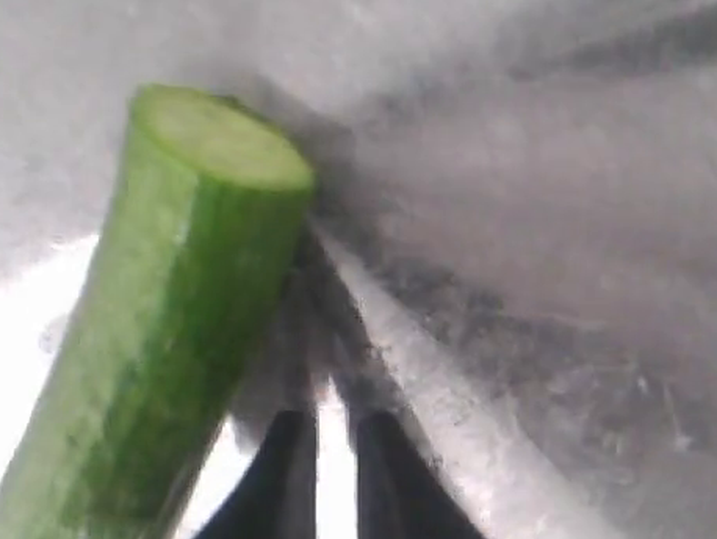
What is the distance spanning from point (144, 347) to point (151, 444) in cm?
1.2

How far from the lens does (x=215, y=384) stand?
9.1cm

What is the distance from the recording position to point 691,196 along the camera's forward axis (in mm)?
117

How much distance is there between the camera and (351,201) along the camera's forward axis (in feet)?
0.371

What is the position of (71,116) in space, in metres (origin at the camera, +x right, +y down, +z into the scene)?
(-0.041, -0.022, 0.110)

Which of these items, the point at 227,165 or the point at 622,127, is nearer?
the point at 227,165

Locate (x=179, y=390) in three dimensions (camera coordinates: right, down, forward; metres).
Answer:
(-0.021, 0.014, 0.089)

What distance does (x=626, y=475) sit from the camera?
13.6 centimetres

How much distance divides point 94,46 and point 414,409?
0.237 ft

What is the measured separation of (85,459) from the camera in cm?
9.1

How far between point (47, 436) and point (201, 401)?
21 mm

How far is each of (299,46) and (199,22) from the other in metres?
0.015

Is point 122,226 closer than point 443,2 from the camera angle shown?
Yes

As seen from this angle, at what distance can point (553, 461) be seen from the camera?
13.3 cm

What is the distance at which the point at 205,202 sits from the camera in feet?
0.269

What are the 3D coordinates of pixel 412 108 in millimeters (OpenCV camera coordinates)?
(8, -23, 113)

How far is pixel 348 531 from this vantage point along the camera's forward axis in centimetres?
12.4

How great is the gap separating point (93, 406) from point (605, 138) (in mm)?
80

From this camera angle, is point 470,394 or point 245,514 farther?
point 470,394

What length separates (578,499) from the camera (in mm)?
136
